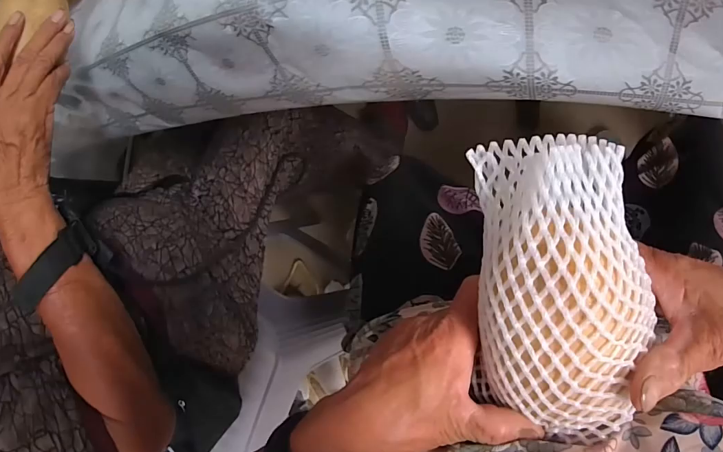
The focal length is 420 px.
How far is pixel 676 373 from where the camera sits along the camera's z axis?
14.4 cm

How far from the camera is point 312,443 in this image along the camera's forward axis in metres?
0.208

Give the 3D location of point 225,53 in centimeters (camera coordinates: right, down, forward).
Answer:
(-10.4, -12.2, 27.7)

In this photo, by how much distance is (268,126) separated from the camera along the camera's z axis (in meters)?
0.542

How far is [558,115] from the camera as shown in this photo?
2.607 ft

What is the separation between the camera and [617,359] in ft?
0.510

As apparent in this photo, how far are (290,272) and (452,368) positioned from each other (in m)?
0.898

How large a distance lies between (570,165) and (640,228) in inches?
10.75

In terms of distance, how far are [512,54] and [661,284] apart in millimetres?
154

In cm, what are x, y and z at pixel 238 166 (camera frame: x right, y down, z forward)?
(-15.8, -7.4, 51.5)

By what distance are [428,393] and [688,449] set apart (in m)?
0.136

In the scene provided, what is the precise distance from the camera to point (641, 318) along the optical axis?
157mm

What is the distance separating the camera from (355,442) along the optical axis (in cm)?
19.7

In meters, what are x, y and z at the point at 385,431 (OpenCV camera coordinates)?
(0.007, 0.102, 0.194)

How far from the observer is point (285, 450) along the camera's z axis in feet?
0.714

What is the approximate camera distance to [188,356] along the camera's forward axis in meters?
0.425

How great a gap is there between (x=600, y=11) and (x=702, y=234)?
0.807 ft
